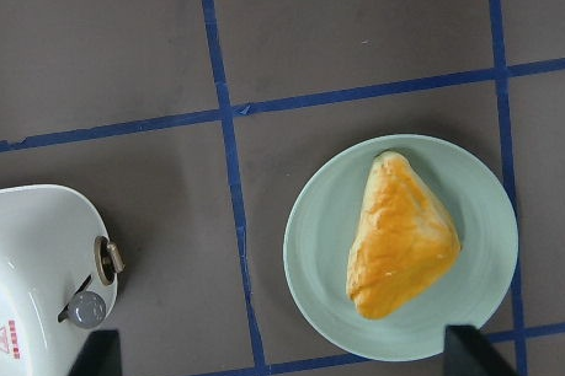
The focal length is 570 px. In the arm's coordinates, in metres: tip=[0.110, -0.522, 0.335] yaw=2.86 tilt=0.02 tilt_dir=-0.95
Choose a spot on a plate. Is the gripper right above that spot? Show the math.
Plate: at (325, 213)
Where the gripper would land: (258, 171)
Offset right in the image ≈ 0.059 m
Offset up in the image ≈ -0.037 m
Image right, in the arm's axes = (cos(yaw), sin(yaw)) = (cos(2.86), sin(2.86)) = (-0.961, 0.278)
Image up, in the arm's axes = (-sin(yaw), cos(yaw)) = (-0.278, -0.961)
Move = offset right × image right + offset up × image up = 0.059 × (-0.961, 0.278) + (-0.037) × (-0.278, -0.961) = (-0.046, 0.052) m
Target = tip + move = (0.110, -0.522) + (-0.046, 0.052) = (0.064, -0.470) m
Distance to move = √((-0.046)² + 0.052²) = 0.069 m
Lined up (within 0.02 m)? 0.069 ≥ 0.02, so no
